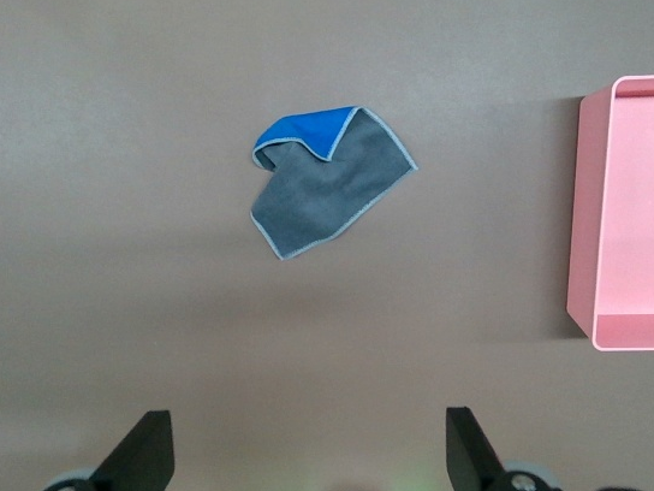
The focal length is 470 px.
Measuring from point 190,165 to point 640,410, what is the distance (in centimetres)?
75.0

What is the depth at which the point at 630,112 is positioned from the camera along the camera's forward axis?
588 mm

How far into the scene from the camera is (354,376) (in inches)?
27.69

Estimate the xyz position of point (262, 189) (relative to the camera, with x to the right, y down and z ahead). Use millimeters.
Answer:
(-90, -79, 660)

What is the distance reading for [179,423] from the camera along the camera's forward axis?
0.749 metres

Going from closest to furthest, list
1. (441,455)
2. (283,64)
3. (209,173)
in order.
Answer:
(283,64), (209,173), (441,455)

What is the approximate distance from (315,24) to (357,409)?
556 mm

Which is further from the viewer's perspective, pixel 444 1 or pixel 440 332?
pixel 440 332

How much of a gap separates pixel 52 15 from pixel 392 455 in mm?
804

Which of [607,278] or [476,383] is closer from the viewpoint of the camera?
[607,278]

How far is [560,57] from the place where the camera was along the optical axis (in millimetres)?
585

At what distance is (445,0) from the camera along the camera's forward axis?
586 millimetres

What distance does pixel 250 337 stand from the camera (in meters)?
0.707

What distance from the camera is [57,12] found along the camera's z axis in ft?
2.090

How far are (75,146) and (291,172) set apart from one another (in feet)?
1.058

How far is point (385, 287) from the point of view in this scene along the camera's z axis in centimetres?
67.1

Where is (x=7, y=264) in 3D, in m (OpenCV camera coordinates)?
(-0.488, 0.029, 0.720)

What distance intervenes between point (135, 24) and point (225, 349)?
475mm

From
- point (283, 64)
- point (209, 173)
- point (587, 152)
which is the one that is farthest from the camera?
point (209, 173)

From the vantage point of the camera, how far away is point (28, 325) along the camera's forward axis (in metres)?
0.739

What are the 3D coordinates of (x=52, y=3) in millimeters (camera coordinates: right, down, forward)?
(-371, -327, 635)

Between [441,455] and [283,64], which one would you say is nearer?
[283,64]

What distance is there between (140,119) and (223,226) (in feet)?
0.614
